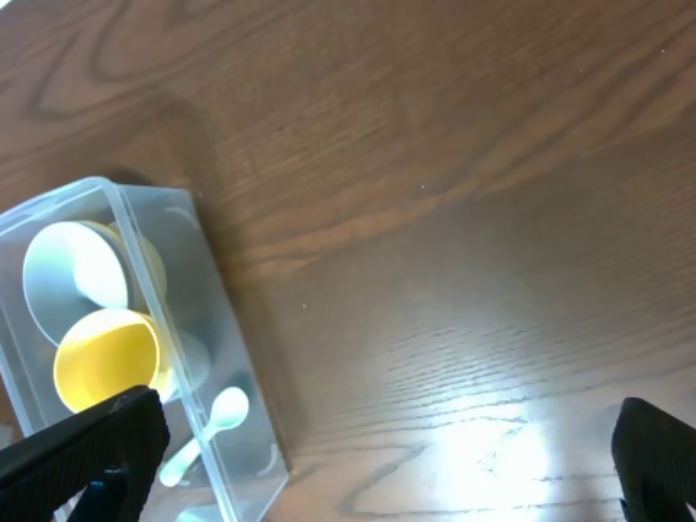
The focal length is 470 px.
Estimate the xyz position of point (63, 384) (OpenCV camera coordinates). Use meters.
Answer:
(-0.210, 0.092, 0.362)

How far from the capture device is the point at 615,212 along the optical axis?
0.314 meters

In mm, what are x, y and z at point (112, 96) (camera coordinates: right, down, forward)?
(-221, -155, 457)

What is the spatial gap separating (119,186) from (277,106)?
137 mm

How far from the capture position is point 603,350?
13.03 inches

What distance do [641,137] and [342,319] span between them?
0.263 metres

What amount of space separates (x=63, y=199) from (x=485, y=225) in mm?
328

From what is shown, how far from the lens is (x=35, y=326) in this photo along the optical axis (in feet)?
1.464

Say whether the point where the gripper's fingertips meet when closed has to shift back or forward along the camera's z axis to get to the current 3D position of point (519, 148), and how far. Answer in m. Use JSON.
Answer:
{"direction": "forward", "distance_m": 0.236}

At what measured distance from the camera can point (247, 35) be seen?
15.59 inches

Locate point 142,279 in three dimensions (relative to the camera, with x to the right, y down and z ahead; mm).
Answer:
(-146, 13, 348)

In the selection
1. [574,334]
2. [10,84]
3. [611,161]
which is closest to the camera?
[611,161]

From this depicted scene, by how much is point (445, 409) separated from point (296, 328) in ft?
0.480

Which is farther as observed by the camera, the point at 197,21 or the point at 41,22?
the point at 41,22

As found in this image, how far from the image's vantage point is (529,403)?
357mm

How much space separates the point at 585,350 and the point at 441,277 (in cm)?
11.9

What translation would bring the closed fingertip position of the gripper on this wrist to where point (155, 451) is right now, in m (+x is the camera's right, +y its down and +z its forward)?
(-0.046, 0.005, 0.005)

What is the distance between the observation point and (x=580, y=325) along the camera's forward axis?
0.334 m

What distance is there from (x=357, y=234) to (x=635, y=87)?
22.5 cm

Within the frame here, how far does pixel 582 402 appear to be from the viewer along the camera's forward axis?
342mm

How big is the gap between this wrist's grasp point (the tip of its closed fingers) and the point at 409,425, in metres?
0.324

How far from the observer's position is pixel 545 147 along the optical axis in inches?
12.76

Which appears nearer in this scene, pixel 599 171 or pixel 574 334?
pixel 599 171

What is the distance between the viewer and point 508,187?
33.8 cm

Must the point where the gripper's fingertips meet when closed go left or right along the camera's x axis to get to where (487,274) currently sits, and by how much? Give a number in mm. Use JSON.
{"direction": "right", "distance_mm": 100}

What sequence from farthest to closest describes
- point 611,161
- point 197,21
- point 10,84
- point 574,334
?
point 10,84 > point 197,21 > point 574,334 > point 611,161

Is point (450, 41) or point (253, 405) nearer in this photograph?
point (450, 41)
